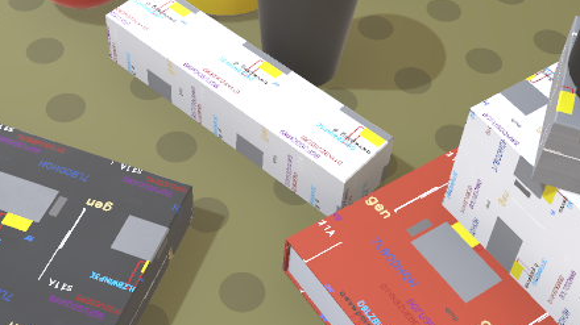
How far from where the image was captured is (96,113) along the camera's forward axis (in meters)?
0.600

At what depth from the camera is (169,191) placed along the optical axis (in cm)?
52.6

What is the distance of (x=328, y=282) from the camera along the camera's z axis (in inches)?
19.55

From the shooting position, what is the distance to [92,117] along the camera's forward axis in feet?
1.962

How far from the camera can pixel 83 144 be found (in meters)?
0.584

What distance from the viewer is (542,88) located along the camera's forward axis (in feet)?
1.581

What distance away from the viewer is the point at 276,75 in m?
0.575

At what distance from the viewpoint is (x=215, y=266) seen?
53.4 centimetres

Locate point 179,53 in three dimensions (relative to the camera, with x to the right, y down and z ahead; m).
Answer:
(-0.068, -0.067, 0.583)

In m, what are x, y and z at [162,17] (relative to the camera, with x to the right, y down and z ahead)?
(-0.081, -0.092, 0.602)

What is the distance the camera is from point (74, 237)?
50.3 centimetres
